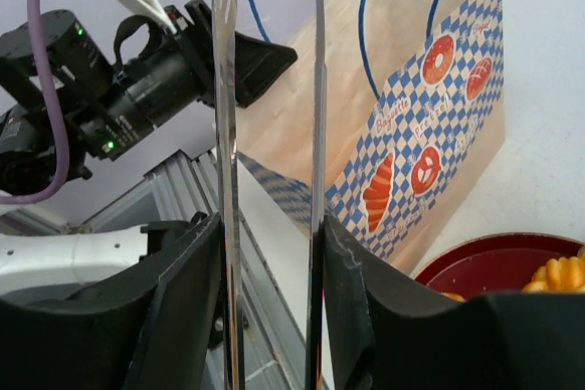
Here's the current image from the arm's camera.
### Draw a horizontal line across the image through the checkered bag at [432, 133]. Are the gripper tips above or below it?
below

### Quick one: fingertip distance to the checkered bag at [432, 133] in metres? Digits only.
0.285

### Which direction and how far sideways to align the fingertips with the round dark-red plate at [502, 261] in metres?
right: 0.261

